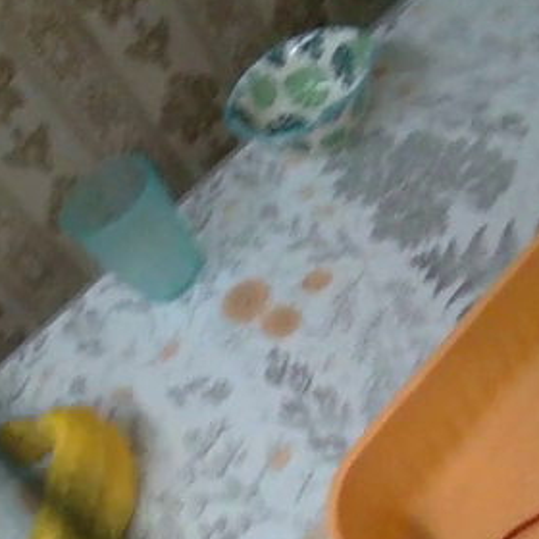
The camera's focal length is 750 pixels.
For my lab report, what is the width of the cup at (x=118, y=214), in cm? That'd be about 7.1 cm.
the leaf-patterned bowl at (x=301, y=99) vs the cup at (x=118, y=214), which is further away the leaf-patterned bowl
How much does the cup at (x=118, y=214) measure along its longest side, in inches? Roughly 4.3 in at its longest.
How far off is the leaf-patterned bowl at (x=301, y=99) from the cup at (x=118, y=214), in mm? ~199 mm
